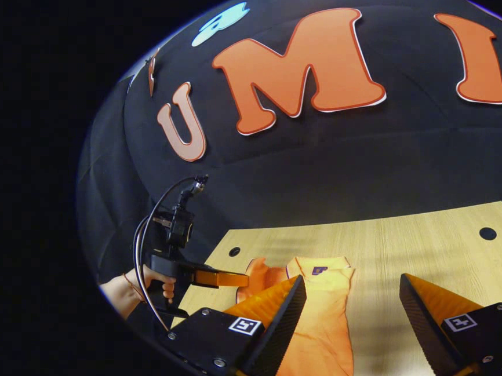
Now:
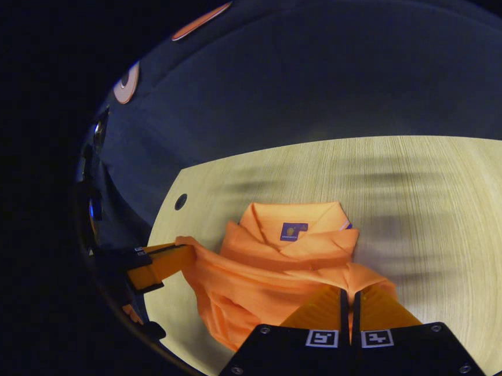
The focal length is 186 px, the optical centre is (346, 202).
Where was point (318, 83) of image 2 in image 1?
[332, 191]
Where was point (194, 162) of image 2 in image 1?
[241, 226]
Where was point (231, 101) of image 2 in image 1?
[282, 195]
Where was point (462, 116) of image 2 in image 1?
[418, 200]
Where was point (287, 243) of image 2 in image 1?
[316, 276]
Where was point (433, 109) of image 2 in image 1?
[398, 200]
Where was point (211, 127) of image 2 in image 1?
[266, 207]
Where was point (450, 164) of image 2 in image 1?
[411, 232]
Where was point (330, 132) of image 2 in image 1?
[340, 217]
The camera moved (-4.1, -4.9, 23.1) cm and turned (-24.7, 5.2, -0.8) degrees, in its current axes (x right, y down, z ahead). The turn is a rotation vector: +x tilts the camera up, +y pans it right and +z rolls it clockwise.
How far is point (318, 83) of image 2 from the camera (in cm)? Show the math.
Match in image 1: (332, 191)
Lens distortion: too large to triangulate
Estimated depth ≈ 21.6 cm
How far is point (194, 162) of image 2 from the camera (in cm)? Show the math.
Match in image 1: (241, 226)
Lens distortion: too large to triangulate
Estimated depth ≈ 39.4 cm
